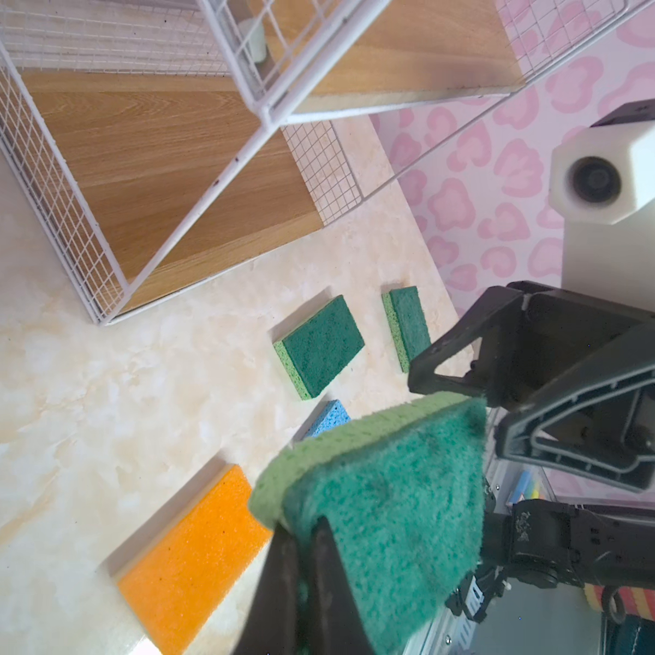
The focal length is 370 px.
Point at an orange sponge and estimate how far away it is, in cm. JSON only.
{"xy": [180, 578], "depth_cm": 27.4}
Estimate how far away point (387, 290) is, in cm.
56.1
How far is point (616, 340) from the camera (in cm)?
15.2
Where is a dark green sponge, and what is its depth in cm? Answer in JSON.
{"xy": [322, 344], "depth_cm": 42.1}
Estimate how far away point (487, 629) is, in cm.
52.9
